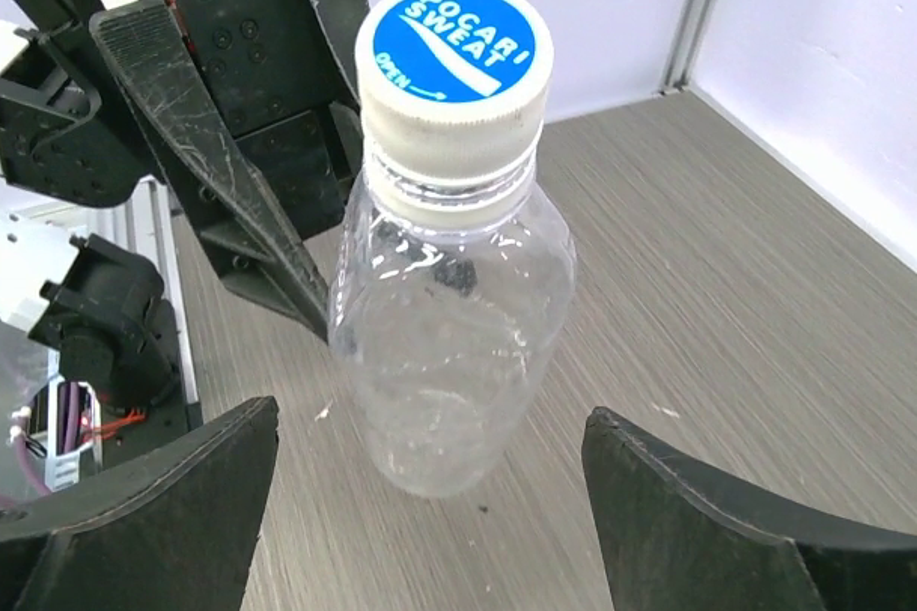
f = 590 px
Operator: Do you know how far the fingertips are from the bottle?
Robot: 42 mm
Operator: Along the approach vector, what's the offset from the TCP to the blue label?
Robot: 8 mm
